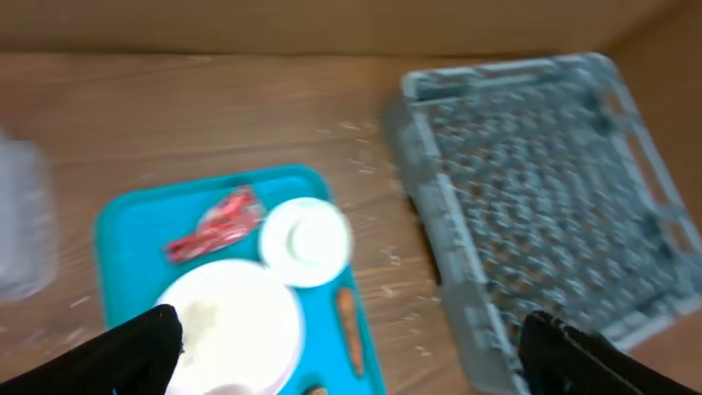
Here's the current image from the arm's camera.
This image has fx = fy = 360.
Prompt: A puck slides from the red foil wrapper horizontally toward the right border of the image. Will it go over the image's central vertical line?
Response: yes

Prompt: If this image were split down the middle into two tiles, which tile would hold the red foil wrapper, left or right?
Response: left

